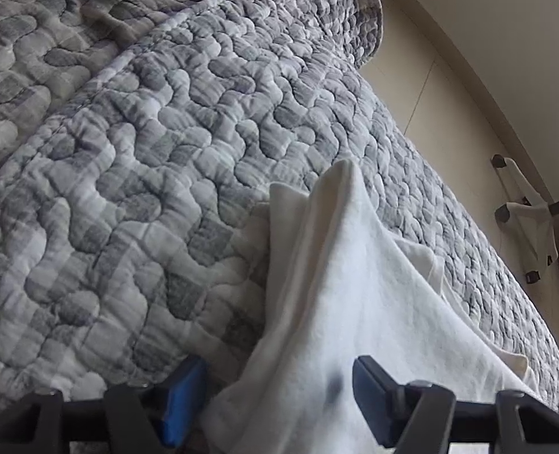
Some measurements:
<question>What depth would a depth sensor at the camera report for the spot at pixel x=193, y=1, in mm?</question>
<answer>Roughly 256 mm from the viewpoint.</answer>
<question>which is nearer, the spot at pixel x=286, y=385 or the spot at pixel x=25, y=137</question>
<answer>The spot at pixel x=286, y=385.</answer>
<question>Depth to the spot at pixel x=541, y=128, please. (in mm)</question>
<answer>It's about 1792 mm away.</answer>
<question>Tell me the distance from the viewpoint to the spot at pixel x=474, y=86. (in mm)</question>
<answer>Approximately 1826 mm.</answer>
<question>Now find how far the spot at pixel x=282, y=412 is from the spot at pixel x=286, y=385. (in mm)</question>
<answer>roughly 9 mm</answer>
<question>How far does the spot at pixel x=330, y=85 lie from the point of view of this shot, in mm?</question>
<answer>The camera is 280 mm from the spot at pixel x=330, y=85.</answer>
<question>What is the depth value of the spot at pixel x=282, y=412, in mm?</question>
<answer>Close to 125 mm.</answer>
